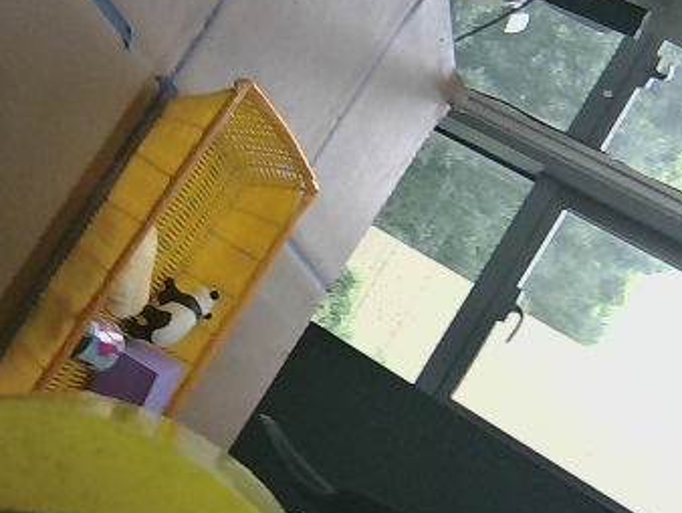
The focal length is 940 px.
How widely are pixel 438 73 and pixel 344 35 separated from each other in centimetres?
43.4

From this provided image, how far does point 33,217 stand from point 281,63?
0.34m

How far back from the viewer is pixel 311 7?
934mm

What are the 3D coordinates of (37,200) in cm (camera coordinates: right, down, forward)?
(-22.8, -4.2, 68.7)

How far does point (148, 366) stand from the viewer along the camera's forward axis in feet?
2.89

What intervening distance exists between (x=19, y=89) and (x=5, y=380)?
257 millimetres

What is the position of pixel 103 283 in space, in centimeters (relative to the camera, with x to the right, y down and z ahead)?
(-18.5, 2.1, 72.1)

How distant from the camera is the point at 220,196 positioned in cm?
95.0

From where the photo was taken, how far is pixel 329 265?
4.784 ft

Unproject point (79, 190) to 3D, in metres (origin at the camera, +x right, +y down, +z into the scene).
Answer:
(-0.208, -0.052, 0.731)

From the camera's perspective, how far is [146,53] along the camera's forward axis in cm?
71.6

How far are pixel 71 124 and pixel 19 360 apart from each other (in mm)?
202

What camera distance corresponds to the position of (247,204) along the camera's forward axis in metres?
0.98

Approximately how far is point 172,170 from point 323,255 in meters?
0.68

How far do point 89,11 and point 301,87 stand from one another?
0.41 meters

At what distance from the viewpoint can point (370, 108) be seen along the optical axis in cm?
124.8

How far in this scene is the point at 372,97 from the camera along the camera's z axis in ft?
4.06

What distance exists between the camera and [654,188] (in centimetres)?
147.8
